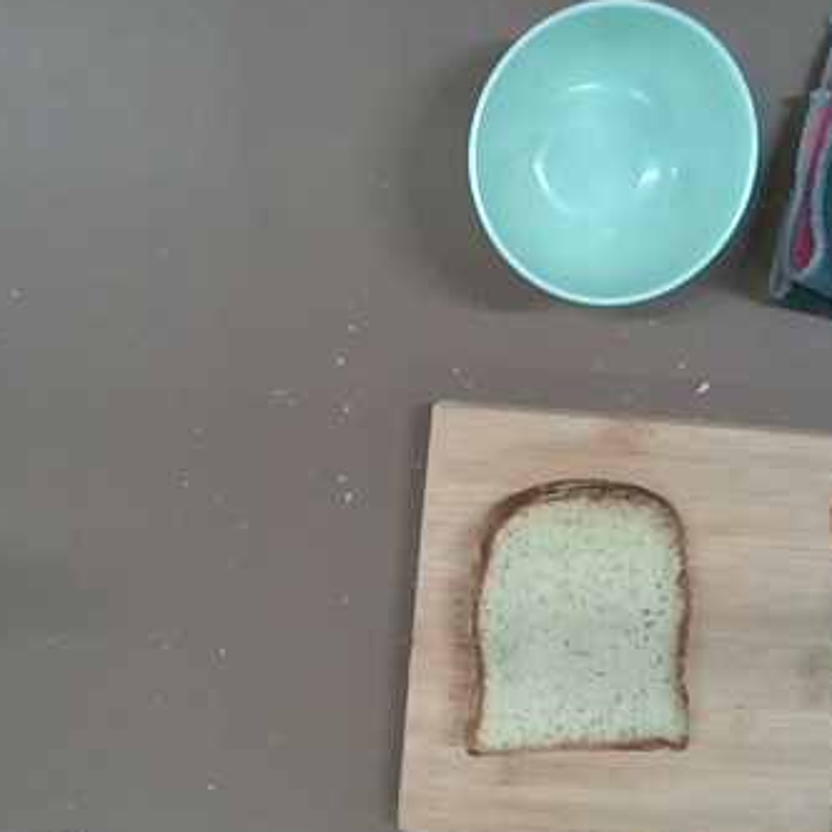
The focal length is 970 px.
Query: How wide is the blue bowl from the gripper's point of view?
Result: 119 millimetres
